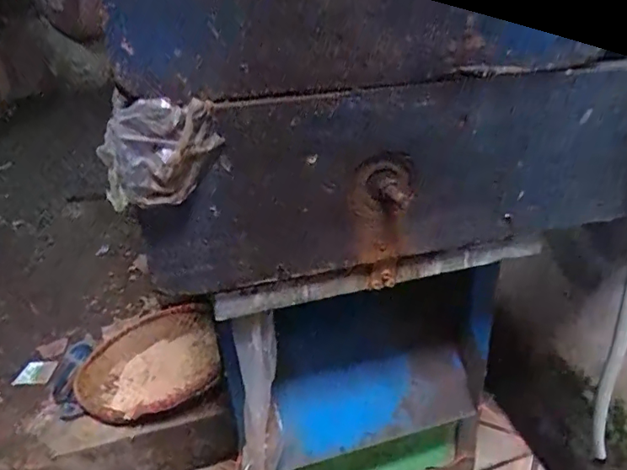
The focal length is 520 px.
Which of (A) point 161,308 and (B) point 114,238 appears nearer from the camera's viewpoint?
(A) point 161,308

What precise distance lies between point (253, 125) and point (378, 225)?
0.168 meters

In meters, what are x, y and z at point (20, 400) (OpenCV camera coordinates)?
(-0.685, 0.387, 1.205)

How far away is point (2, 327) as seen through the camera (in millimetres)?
1432

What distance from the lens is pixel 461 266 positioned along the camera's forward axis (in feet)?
1.984

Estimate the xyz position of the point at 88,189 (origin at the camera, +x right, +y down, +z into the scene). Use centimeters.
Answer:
(-90.2, -18.0, 206.1)

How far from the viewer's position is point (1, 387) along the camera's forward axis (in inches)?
49.61

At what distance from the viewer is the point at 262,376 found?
0.618m

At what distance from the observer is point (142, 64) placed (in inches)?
16.54

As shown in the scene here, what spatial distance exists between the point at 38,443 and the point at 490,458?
3.127ft

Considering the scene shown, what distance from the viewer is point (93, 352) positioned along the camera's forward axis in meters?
1.349

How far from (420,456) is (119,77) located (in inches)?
30.66

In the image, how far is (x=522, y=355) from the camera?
40.05 inches

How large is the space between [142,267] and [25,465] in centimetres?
72.8

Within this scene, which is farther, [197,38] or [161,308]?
[161,308]

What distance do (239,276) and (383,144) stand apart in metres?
0.195

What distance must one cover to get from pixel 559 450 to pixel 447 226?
66.5cm

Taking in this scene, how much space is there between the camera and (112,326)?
55.03 inches

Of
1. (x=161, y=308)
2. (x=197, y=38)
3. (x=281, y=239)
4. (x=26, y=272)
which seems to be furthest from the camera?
(x=26, y=272)

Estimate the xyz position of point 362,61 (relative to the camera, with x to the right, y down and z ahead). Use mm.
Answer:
(41, -143, 424)

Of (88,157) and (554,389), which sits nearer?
(554,389)

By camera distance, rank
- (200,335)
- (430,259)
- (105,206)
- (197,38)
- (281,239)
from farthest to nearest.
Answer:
(105,206) > (200,335) > (430,259) > (281,239) > (197,38)

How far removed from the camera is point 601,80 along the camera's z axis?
0.522m
